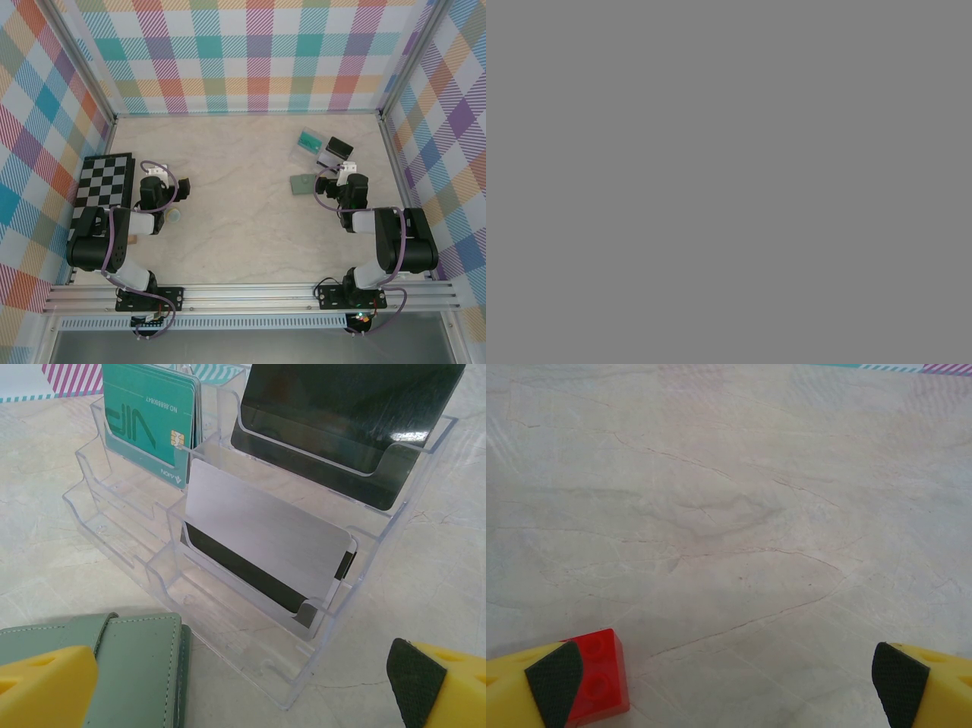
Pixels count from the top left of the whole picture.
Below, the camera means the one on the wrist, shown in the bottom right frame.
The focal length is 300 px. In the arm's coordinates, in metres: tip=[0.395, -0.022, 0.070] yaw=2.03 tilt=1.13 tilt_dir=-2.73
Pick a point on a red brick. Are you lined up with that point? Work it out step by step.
Red brick: at (600, 676)
Going straight down, the gripper lands at: (716, 697)
Error right in the picture ≈ -0.047 m
Error up in the picture ≈ 0.003 m
Picture right, in the arm's axes = (cos(yaw), sin(yaw)) = (cos(2.03), sin(2.03)) = (-0.443, 0.896)
Picture up, in the arm's axes = (-sin(yaw), cos(yaw)) = (-0.896, -0.443)
Move = error right × picture right + error up × picture up = -0.047 × (-0.443, 0.896) + 0.003 × (-0.896, -0.443) = (0.018, -0.043) m
Target = tip + move = (0.395, -0.022) + (0.018, -0.043) = (0.413, -0.065) m
Length of the move = √(0.018² + (-0.043)²) = 0.047 m
Lined up (within 0.02 m)? 0.047 ≥ 0.02, so no
